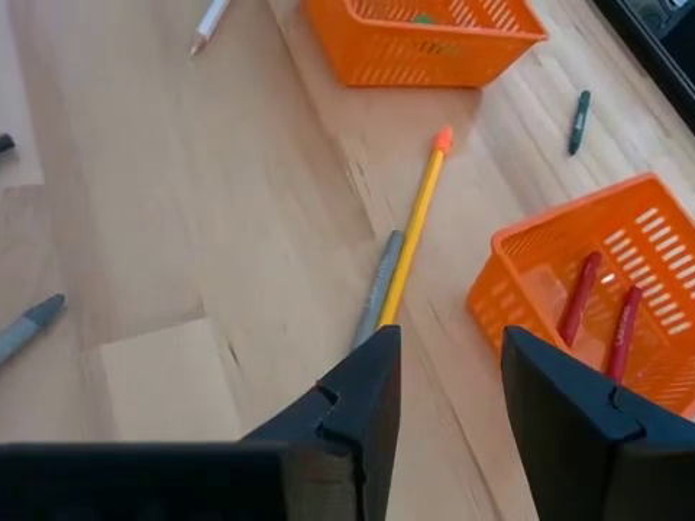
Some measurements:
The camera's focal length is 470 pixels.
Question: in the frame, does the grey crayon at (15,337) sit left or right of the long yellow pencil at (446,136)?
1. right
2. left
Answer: 2.

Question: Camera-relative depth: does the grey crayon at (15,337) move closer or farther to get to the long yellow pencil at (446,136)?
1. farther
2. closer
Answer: 1.

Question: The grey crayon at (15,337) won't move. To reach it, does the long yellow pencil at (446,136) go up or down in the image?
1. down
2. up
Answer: 1.

